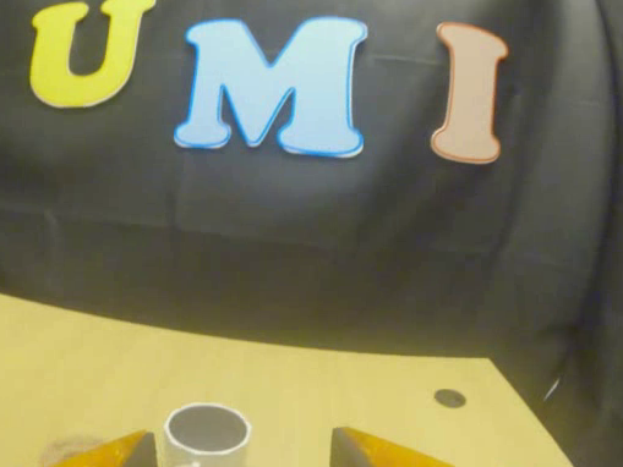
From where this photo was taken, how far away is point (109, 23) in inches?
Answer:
approx. 25.7 inches
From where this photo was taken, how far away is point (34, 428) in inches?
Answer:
approx. 12.0 inches
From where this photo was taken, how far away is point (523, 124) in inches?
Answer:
approx. 26.0 inches
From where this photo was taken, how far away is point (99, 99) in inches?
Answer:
approx. 26.5 inches
